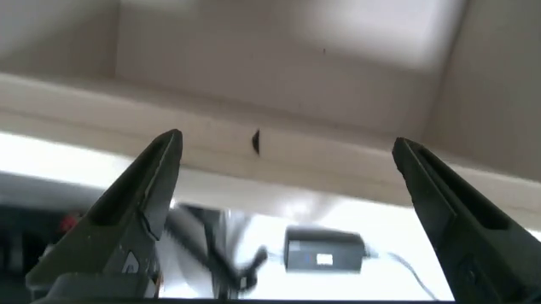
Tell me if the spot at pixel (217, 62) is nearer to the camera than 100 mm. no
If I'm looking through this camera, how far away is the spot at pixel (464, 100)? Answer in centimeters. Estimated at 23.1 cm.
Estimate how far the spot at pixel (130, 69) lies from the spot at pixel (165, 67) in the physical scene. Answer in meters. Around 0.031 m, point to point.
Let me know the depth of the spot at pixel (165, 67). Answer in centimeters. 24.8 cm from the camera.
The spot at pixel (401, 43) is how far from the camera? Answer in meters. Somewhere near 0.242 m.
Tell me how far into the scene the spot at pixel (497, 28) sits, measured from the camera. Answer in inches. Its depth is about 8.2 in.
